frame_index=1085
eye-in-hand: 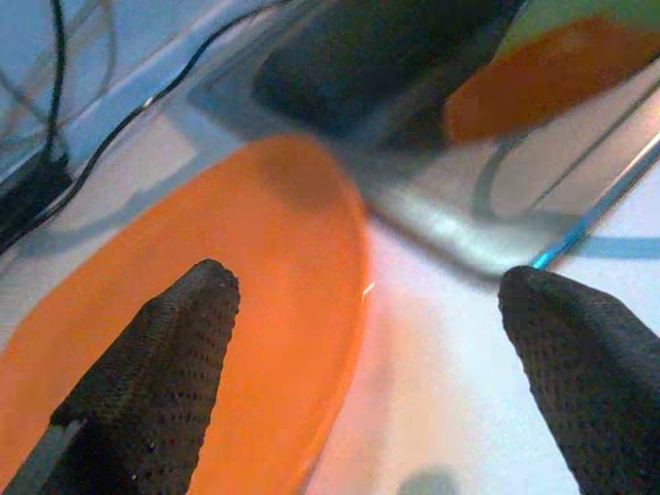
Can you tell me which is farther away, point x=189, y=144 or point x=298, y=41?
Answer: Point x=298, y=41.
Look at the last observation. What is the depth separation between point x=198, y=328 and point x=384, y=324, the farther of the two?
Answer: My estimate is 9.3 centimetres.
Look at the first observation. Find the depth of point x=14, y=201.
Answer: Roughly 40.3 centimetres from the viewpoint.
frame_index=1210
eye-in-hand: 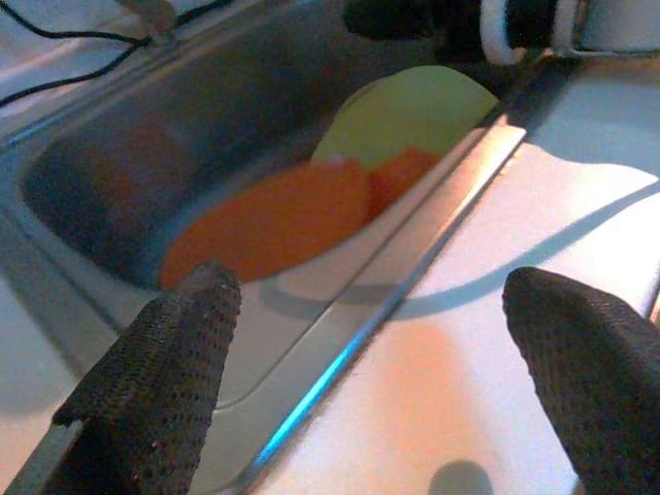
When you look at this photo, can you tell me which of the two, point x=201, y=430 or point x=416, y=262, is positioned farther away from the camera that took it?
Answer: Farther: point x=416, y=262
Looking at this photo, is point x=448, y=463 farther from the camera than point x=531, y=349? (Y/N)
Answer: Y
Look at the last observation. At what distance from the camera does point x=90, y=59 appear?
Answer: The depth is 44.9 centimetres.
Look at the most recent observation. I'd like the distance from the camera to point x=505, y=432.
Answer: 12.5 centimetres, roughly.
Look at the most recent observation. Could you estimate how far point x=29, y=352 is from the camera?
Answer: Roughly 19.4 centimetres from the viewpoint.
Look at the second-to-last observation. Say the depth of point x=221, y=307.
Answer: Estimated at 9.0 centimetres.
